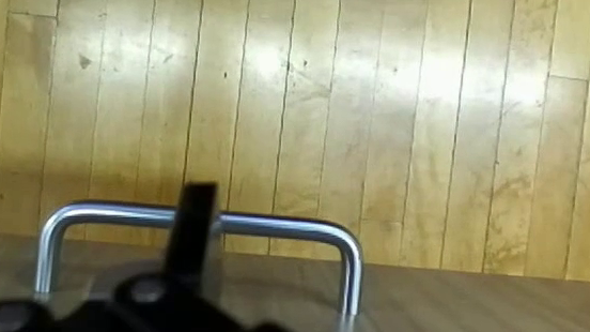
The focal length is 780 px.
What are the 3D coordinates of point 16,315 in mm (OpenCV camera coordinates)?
(-38, 21, 109)

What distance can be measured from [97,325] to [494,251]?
1011mm

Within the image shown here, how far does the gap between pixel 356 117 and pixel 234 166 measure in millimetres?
173

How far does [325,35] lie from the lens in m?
1.016

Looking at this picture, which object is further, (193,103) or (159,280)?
(193,103)

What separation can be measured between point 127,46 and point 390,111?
0.351 metres

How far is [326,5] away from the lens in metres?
1.013

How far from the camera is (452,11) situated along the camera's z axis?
1035mm

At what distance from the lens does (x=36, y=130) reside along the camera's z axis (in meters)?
0.967

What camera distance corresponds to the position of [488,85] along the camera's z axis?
1051 mm

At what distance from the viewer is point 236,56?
100.1 cm

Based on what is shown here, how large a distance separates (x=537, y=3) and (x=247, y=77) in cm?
40.0

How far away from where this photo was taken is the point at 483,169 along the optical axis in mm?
1063

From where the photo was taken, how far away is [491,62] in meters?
1.048

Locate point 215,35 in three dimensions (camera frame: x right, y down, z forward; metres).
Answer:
(-0.102, -0.167, 0.995)

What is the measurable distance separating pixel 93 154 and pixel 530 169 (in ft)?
1.904

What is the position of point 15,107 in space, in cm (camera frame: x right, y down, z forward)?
(-34.6, -7.3, 96.1)

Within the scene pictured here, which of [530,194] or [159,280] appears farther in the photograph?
[530,194]

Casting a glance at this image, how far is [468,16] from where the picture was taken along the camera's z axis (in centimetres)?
103.8

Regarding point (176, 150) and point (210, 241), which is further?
point (176, 150)

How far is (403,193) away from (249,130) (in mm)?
223
